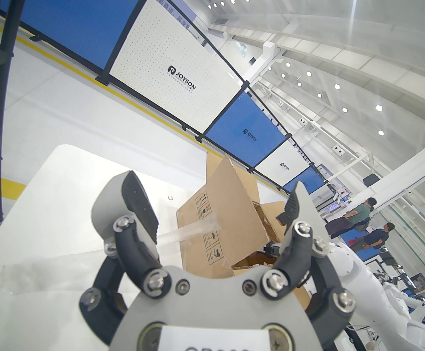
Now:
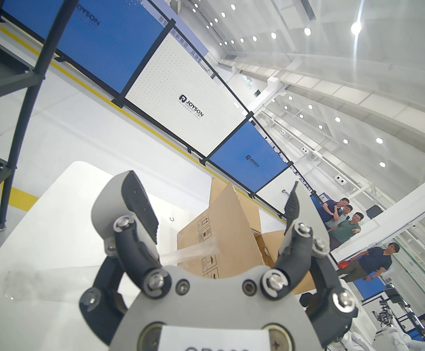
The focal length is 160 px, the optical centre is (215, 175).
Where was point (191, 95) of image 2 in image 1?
[181, 66]
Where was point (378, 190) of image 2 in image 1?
[376, 158]
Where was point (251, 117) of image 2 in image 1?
[247, 88]
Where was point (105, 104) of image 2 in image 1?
[89, 83]
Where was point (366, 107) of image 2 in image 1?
[366, 73]
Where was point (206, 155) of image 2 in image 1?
[201, 132]
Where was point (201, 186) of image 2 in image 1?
[199, 164]
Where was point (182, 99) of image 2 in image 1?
[171, 71]
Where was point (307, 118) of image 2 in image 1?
[305, 87]
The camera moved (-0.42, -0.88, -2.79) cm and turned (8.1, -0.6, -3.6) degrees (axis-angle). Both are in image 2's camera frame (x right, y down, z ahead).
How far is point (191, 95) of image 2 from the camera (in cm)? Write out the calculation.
Match in image 1: (181, 66)
Lens distortion: small
Without the rotation = (181, 66) rotated by (-8.1, 0.6, 3.6) degrees = (191, 95)
Shift in x = 191 - 191 = 0 px, too small to triangulate
Estimated depth: about 208.7 cm
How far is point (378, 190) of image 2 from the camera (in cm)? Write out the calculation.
Match in image 1: (376, 158)
Lens distortion: too large to triangulate
Estimated depth: about 510.5 cm
